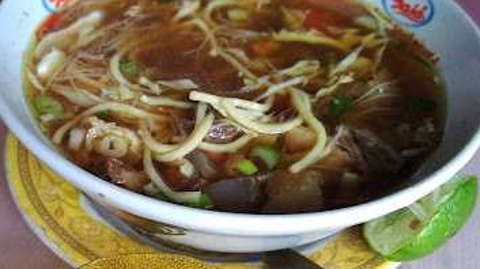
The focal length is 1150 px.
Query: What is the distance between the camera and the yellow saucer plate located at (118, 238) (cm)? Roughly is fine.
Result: 36 cm.
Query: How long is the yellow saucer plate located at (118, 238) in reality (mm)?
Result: 124 mm.
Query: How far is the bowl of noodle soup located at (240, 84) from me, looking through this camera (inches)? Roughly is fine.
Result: 16 in.
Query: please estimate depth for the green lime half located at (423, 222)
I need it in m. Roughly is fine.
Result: 0.36 m.
